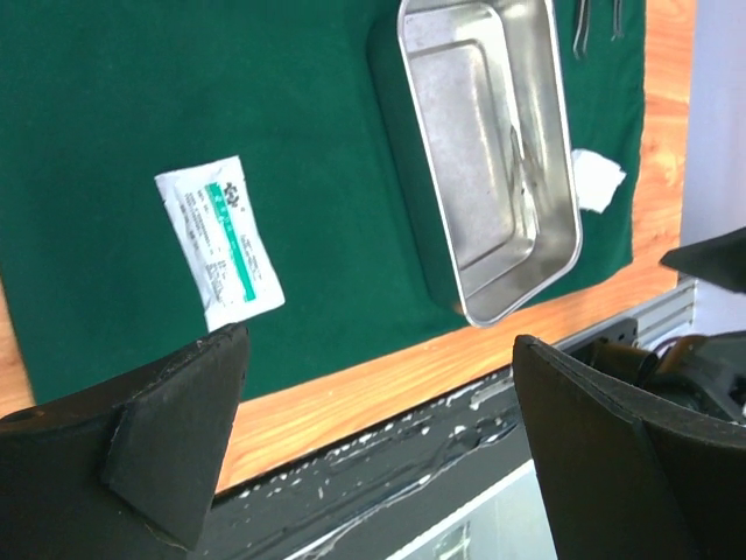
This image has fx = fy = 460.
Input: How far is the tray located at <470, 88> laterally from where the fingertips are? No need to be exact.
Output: right: 7 centimeters
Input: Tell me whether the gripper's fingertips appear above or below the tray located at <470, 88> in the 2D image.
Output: below
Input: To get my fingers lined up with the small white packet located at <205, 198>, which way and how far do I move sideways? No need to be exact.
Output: left: 10 centimeters
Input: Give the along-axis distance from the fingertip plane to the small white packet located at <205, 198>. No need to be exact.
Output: 12 centimeters
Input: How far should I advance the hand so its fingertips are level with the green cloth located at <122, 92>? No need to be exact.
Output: 13 centimeters
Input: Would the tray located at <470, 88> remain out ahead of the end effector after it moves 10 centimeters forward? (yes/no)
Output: yes
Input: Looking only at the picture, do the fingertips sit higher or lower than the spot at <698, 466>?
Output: higher
